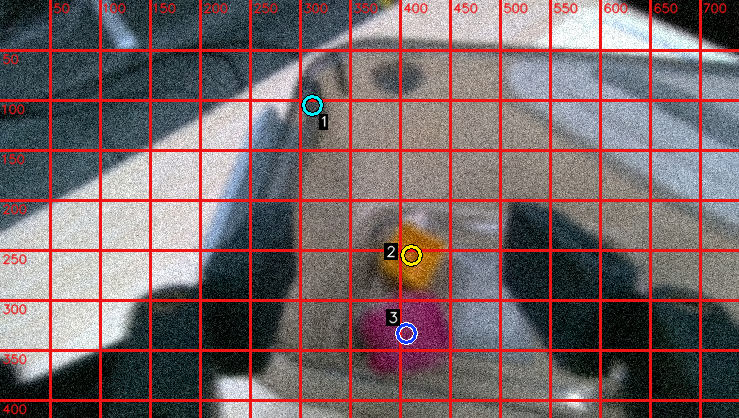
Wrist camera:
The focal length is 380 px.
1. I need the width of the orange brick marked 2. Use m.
That'd be about 0.035 m.
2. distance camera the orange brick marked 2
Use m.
0.241 m from the camera.
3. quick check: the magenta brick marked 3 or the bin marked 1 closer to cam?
Going with the bin.
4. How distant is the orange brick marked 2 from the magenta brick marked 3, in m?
~0.050 m
